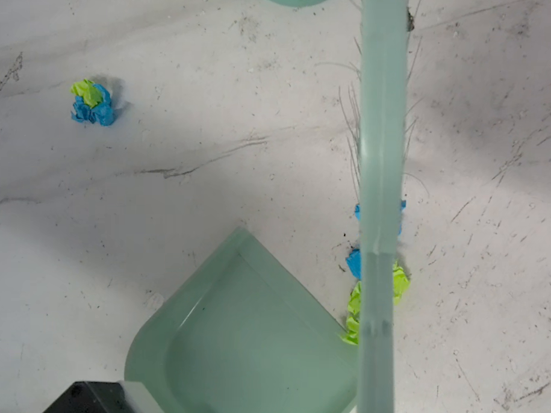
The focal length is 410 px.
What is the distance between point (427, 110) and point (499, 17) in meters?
0.077

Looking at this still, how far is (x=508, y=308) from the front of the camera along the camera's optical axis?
0.234 meters

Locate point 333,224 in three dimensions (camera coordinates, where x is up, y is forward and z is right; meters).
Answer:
(-0.013, 0.294, 0.044)

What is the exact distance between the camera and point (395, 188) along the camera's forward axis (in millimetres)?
87

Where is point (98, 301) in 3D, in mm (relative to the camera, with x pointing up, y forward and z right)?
(-74, 379, -140)

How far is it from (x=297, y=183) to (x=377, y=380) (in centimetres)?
23.2

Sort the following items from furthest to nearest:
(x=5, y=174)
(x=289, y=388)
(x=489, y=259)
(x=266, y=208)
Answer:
(x=5, y=174), (x=266, y=208), (x=289, y=388), (x=489, y=259)

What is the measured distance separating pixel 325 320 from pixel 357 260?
47mm

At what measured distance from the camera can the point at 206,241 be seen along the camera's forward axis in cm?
34.0

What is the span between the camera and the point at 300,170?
1.018ft

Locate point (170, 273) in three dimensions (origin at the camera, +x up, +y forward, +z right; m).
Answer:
(-0.050, 0.351, -0.079)

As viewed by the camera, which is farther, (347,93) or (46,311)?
(46,311)

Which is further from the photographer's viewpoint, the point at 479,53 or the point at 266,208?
the point at 266,208

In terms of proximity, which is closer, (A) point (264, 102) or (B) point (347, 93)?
(B) point (347, 93)

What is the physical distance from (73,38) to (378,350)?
0.429 meters

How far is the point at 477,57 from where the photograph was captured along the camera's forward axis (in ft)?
0.853

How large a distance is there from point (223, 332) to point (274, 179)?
0.377ft

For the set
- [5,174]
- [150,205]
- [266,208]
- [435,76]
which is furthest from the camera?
[5,174]

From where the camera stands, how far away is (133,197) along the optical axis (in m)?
0.376

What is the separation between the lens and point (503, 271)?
0.238 metres

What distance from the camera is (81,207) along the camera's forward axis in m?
0.399

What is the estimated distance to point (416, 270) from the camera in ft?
0.864

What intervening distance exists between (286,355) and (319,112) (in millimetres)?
170
